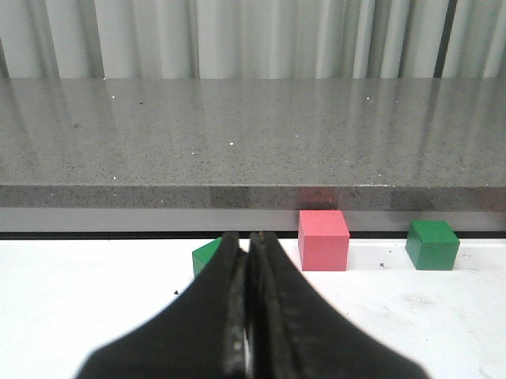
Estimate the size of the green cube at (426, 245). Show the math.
Real size ~ 6.9 cm
Endpoints: (405, 245), (458, 245)
Size in pixels = 458 - 405 = 53 px
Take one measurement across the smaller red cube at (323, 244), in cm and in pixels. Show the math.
Real size ~ 8.2 cm
Endpoints: (323, 210), (323, 270)
Size in pixels = 270 - 210 = 60 px
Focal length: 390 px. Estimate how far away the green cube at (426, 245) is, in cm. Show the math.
Distance = focal length * real size / size in pixels = 390 * 6.9 / 53 = 50.8 cm
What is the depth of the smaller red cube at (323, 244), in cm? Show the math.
Distance = focal length * real size / size in pixels = 390 * 8.2 / 60 = 53.3 cm
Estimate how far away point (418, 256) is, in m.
0.52
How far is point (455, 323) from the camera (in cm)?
44.9
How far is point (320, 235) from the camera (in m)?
0.50
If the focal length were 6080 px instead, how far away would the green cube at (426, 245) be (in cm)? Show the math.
Distance = focal length * real size / size in pixels = 6080 * 6.9 / 53 = 791.5 cm
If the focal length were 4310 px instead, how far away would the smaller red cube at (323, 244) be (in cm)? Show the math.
Distance = focal length * real size / size in pixels = 4310 * 8.2 / 60 = 589.0 cm
